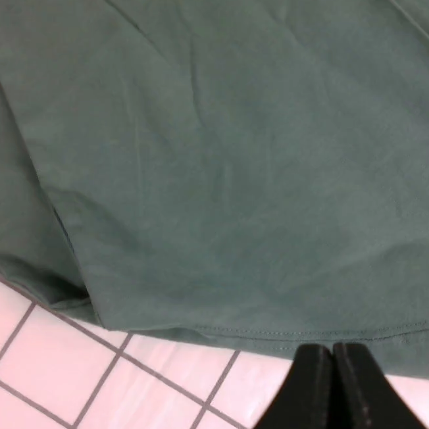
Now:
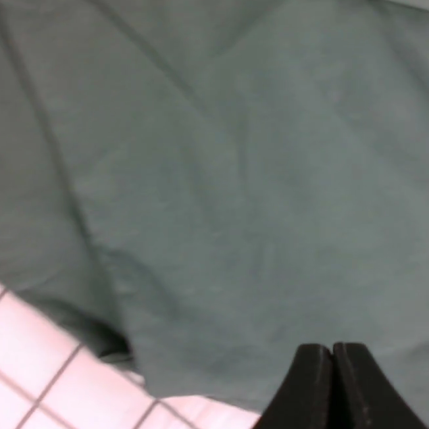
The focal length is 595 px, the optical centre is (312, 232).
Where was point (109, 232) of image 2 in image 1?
[59, 177]
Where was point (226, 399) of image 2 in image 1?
[192, 331]
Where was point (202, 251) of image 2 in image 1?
[156, 183]
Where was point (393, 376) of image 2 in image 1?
[370, 284]
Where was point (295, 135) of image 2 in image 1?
[240, 58]
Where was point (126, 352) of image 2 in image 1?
[83, 298]
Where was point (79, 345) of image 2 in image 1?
[32, 304]
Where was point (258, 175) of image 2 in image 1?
[208, 101]
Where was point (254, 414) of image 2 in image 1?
[227, 351]
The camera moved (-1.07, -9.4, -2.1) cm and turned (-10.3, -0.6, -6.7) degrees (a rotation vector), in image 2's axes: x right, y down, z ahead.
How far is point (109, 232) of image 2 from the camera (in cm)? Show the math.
In image 1: (59, 177)
Lens distortion: small
Corrected for the turn = (59, 177) rotated by (10.3, 0.6, 6.7) degrees = (72, 36)
Disparity in y = 36 - 232 = -196 px
Pixels from centre = 36 - 232 = -196 px
Depth = (focal length × move down - pixels from centre × move ahead) / disparity = (595 × (-9.4) - (-196) × (-2.1)) / (-196) = (-5593 - 411.6) / (-196) = -6004.6 / (-196) = 30.6 cm
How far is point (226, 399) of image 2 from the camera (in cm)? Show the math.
In image 1: (192, 331)
Lens distortion: small
Corrected for the turn = (192, 331) rotated by (10.3, 0.6, 6.7) degrees = (195, 209)
Disparity in y = 209 - 399 = -190 px
Pixels from centre = 209 - 232 = -23 px
Depth = (focal length × move down - pixels from centre × move ahead) / disparity = (595 × (-9.4) - (-23) × (-2.1)) / (-190) = (-5593 - 48.3) / (-190) = -5641.3 / (-190) = 29.7 cm
